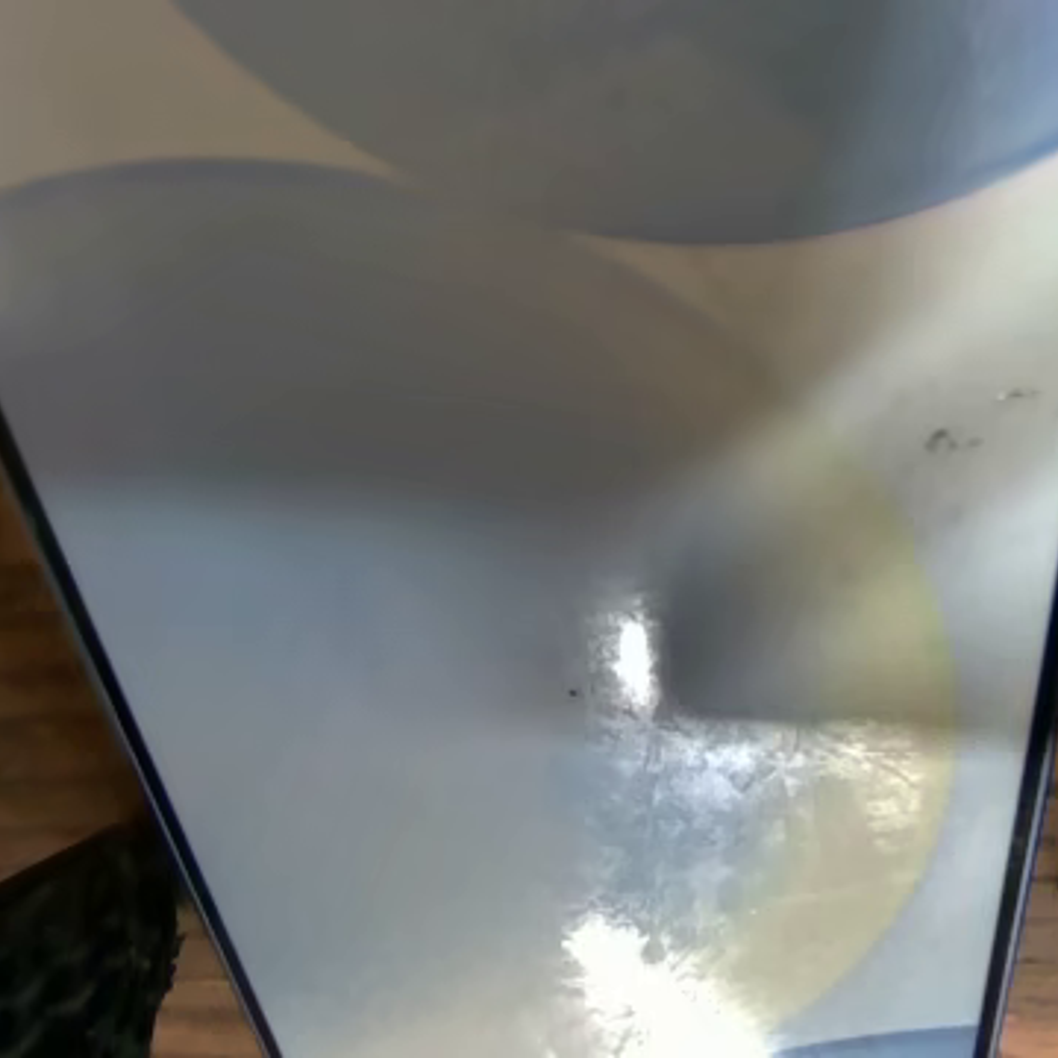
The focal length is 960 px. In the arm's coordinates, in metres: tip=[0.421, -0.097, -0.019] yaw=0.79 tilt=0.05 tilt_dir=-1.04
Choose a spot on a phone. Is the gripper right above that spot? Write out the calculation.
Phone: pixel (536, 336)
Where the gripper would land: (624, 868)
Gap right in the picture ≈ -0.005 m
Gap up in the picture ≈ 0.057 m
Picture right, in the arm's axes = (cos(yaw), sin(yaw)) = (cos(0.79), sin(0.79)) = (0.704, 0.710)
Picture up, in the arm's axes = (-sin(yaw), cos(yaw)) = (-0.710, 0.704)
Move = gap right · picture right + gap up · picture up = -0.005 · (0.704, 0.710) + 0.057 · (-0.710, 0.704) = (-0.044, 0.037) m
Goal = tip + move = (0.421, -0.097) + (-0.044, 0.037) = (0.377, -0.060) m
Length of the move = √((-0.044)² + 0.037²) = 0.057 m
Lined up (within 0.02 m)? 0.057 ≥ 0.02, so no
